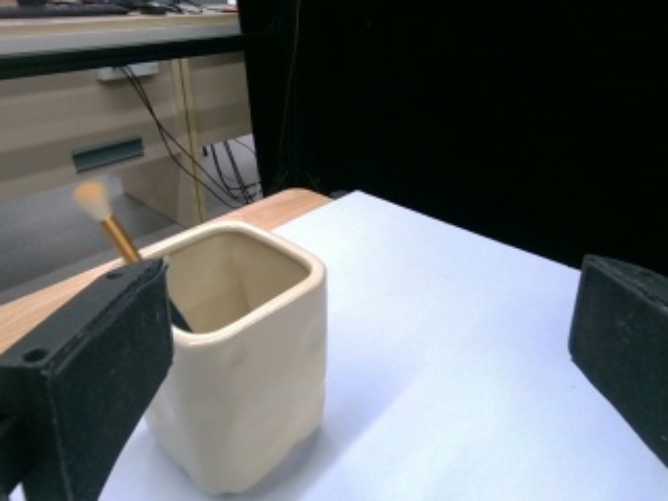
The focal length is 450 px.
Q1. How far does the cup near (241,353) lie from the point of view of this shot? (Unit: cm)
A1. 18 cm

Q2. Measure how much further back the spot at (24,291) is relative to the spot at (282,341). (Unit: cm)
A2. 116 cm

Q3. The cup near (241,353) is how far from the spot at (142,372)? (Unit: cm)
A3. 10 cm

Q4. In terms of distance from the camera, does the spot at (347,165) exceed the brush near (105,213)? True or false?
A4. true

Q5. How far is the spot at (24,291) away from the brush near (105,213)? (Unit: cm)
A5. 144 cm

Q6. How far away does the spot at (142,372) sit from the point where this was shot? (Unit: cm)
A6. 8 cm

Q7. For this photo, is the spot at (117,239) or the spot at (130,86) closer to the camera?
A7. the spot at (117,239)

